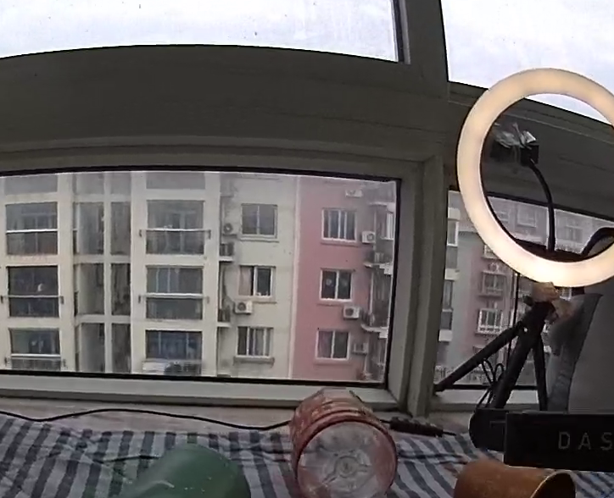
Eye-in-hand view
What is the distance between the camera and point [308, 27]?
65 cm.
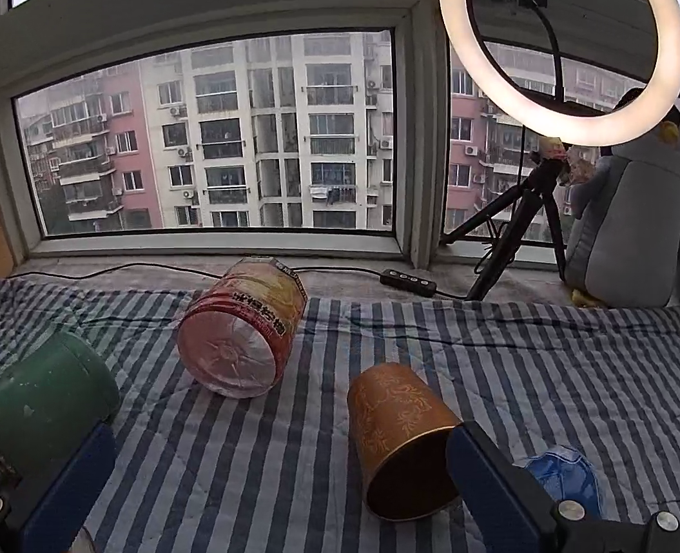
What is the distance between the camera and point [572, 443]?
25 cm.
